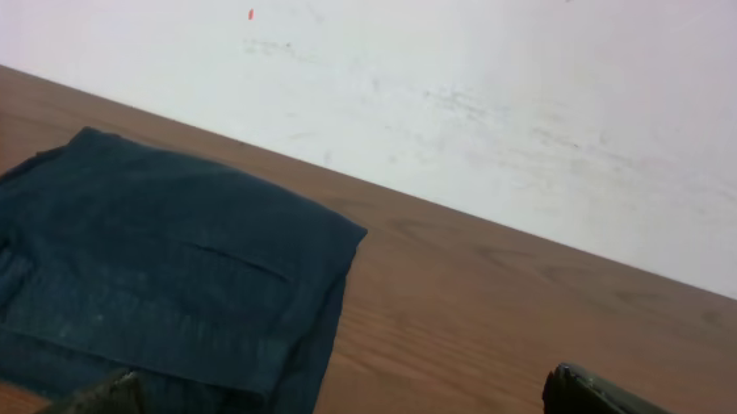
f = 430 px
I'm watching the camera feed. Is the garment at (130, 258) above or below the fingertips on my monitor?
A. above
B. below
A
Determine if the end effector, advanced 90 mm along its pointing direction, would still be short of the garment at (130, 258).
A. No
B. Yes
B
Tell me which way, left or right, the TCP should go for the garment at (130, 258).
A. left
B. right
A
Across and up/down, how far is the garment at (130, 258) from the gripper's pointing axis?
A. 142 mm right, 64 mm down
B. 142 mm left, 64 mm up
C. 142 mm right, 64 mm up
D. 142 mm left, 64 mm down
D
